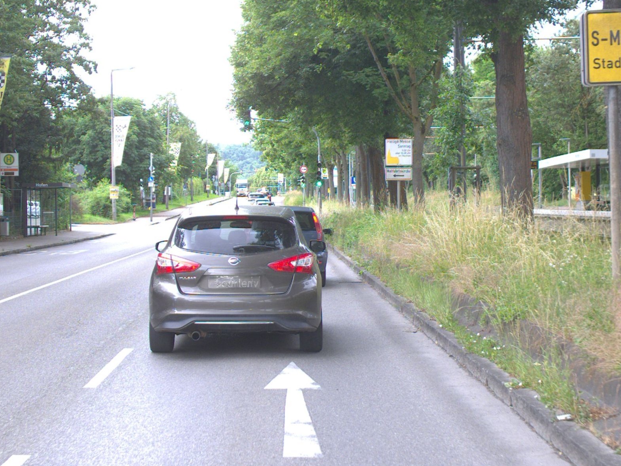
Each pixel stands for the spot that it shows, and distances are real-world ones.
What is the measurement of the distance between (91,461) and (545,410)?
3.13 m

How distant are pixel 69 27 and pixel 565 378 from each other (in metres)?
52.0

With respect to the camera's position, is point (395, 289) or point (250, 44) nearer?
point (395, 289)

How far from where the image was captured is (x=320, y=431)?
917 cm

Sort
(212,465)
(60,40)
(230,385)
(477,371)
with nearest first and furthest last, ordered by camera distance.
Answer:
(212,465) → (230,385) → (477,371) → (60,40)

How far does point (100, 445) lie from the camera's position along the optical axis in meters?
8.69

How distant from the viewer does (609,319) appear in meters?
9.88

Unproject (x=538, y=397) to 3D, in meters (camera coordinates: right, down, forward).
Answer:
(1.63, 1.17, 9.73)

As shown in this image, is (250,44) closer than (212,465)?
No

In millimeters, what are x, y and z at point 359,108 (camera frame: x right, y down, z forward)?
(1792, -4556, 49758)

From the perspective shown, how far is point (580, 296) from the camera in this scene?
11431mm

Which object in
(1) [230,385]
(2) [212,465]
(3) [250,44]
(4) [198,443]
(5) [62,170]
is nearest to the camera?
(2) [212,465]

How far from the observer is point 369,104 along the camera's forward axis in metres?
48.4

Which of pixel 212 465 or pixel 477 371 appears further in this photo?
pixel 477 371

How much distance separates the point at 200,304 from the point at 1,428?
12.3ft

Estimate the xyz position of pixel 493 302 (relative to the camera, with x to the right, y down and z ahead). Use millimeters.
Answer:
(2001, 754, 14818)

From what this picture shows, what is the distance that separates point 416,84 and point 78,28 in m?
21.8

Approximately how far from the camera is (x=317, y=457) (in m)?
8.32

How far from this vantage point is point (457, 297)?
15.5 meters

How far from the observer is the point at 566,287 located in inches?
477

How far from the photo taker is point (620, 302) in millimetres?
10300

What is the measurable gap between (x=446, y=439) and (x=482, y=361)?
3.23m

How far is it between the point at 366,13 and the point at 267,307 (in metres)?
13.8
